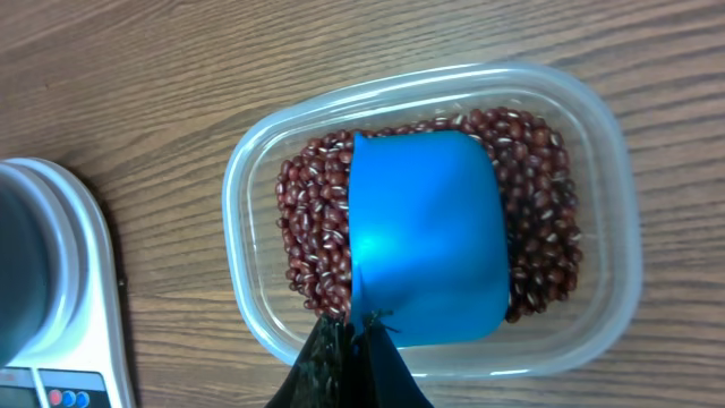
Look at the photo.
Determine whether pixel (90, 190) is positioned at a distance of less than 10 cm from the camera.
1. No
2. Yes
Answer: 1
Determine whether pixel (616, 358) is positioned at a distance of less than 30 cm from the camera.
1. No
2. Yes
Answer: 2
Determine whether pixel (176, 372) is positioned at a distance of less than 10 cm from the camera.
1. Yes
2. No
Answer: 2
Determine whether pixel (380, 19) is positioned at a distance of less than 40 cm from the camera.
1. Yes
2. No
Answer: 1
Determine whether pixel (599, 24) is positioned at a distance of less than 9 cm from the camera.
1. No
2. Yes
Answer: 1
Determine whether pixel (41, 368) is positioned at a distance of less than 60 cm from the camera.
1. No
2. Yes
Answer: 2
